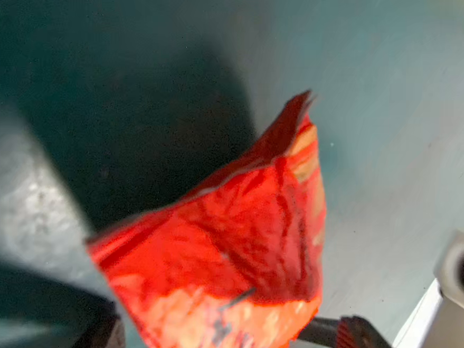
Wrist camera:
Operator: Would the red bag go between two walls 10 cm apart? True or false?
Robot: true
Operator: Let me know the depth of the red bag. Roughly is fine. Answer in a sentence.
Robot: Looking through the camera, the red bag is about 8 cm away.
